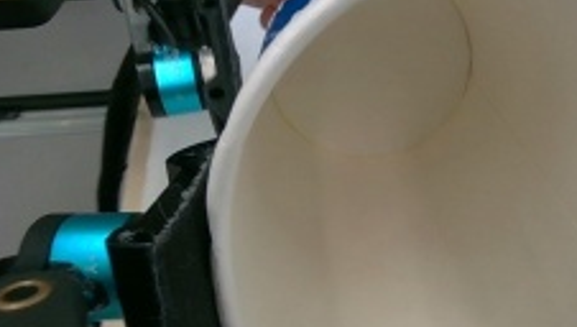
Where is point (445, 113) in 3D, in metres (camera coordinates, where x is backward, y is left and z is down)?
(-0.155, -0.045, -0.014)

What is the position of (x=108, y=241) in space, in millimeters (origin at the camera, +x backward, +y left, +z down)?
(-78, 24, 11)

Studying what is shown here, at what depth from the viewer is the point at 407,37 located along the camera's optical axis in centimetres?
13.9

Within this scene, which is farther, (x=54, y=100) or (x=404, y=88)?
(x=54, y=100)

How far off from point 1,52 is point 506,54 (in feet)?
6.41

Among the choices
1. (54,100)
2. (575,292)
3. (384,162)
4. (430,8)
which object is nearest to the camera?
(575,292)

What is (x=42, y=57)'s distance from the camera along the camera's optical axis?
1784mm

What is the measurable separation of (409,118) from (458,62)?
0.02 m

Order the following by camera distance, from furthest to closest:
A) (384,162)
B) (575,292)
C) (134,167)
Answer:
1. (134,167)
2. (384,162)
3. (575,292)

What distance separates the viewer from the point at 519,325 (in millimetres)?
110

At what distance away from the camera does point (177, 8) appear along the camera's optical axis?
14.5cm

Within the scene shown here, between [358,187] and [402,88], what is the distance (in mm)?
30

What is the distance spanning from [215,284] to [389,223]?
0.226 feet

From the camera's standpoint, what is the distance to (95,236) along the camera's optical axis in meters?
0.09

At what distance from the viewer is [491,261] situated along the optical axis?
4.92 inches

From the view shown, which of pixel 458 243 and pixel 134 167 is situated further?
pixel 134 167

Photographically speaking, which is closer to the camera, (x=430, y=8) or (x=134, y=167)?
(x=430, y=8)

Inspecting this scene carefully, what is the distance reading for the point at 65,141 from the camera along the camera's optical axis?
1478 millimetres

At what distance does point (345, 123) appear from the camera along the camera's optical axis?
0.522ft

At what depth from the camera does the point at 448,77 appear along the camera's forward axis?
14.7 cm

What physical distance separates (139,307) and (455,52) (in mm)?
102

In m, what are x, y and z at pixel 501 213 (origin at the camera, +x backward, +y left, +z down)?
(-0.128, -0.052, 0.012)

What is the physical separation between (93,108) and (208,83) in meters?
1.52
